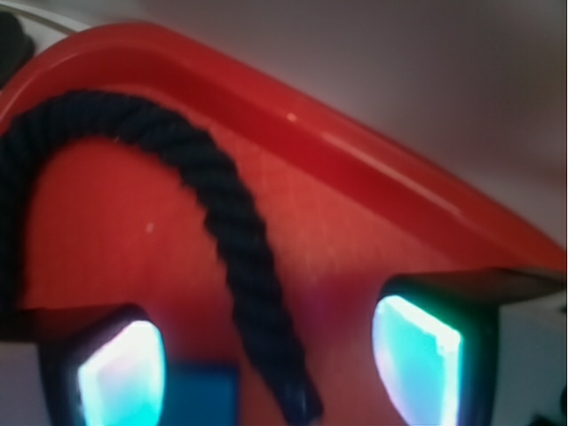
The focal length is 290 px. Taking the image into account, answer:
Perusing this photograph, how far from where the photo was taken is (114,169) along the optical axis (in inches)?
4.44

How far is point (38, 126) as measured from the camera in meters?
0.109

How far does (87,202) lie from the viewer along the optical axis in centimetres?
11.1

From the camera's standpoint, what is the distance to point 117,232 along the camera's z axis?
10.8cm

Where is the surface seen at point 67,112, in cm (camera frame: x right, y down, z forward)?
(-7.9, -4.1, 10.9)

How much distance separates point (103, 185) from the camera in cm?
11.2

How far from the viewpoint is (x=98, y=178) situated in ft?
0.369

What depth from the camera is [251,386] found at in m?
0.094

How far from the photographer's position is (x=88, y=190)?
112 mm

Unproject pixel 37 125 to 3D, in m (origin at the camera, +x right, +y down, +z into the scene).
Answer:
(-0.092, -0.036, 0.109)

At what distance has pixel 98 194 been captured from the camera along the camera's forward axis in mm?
111

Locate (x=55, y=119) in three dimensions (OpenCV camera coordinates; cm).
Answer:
(-8.5, -3.9, 10.9)
